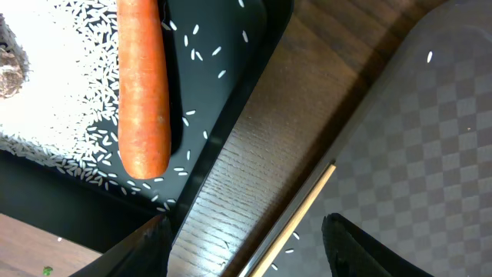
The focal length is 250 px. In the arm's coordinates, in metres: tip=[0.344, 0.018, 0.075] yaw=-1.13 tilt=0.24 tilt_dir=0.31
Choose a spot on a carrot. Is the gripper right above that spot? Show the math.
Carrot: at (144, 129)
Spot straight below the gripper: (243, 159)
Offset right in the image ≈ -0.057 m
Offset up in the image ≈ 0.027 m
Image right, in the arm's axes = (cos(yaw), sin(yaw)) = (cos(-1.13), sin(-1.13)) = (0.427, -0.904)
Image up, in the arm's axes = (-sin(yaw), cos(yaw)) = (0.904, 0.427)
Move = offset right × image right + offset up × image up = -0.057 × (0.427, -0.904) + 0.027 × (0.904, 0.427) = (0.000, 0.063) m
Target = tip + move = (0.344, 0.018) + (0.000, 0.063) = (0.344, 0.081) m
Length of the move = √(0.000² + 0.063²) = 0.063 m
Lined up (within 0.02 m)? 0.063 ≥ 0.02, so no
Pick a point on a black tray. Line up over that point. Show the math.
Black tray: at (89, 215)
Spot straight below the gripper: (243, 159)
Offset right in the image ≈ -0.101 m
Offset up in the image ≈ -0.032 m
Image right, in the arm's axes = (cos(yaw), sin(yaw)) = (cos(-1.13), sin(-1.13)) = (0.427, -0.904)
Image up, in the arm's axes = (-sin(yaw), cos(yaw)) = (0.904, 0.427)
Move = offset right × image right + offset up × image up = -0.101 × (0.427, -0.904) + (-0.032) × (0.904, 0.427) = (-0.072, 0.078) m
Target = tip + move = (0.344, 0.018) + (-0.072, 0.078) = (0.272, 0.096) m
Length of the move = √((-0.072)² + 0.078²) = 0.106 m
Already lined up (within 0.02 m)? 0.106 ≥ 0.02, so no
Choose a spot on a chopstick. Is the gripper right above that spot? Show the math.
Chopstick: at (265, 261)
Spot straight below the gripper: (243, 159)
Offset right in the image ≈ 0.018 m
Offset up in the image ≈ -0.082 m
Image right, in the arm's axes = (cos(yaw), sin(yaw)) = (cos(-1.13), sin(-1.13)) = (0.427, -0.904)
Image up, in the arm's axes = (-sin(yaw), cos(yaw)) = (0.904, 0.427)
Move = offset right × image right + offset up × image up = 0.018 × (0.427, -0.904) + (-0.082) × (0.904, 0.427) = (-0.066, -0.051) m
Target = tip + move = (0.344, 0.018) + (-0.066, -0.051) = (0.278, -0.033) m
Length of the move = √((-0.066)² + (-0.051)²) = 0.083 m
Lined up (within 0.02 m)? 0.083 ≥ 0.02, so no
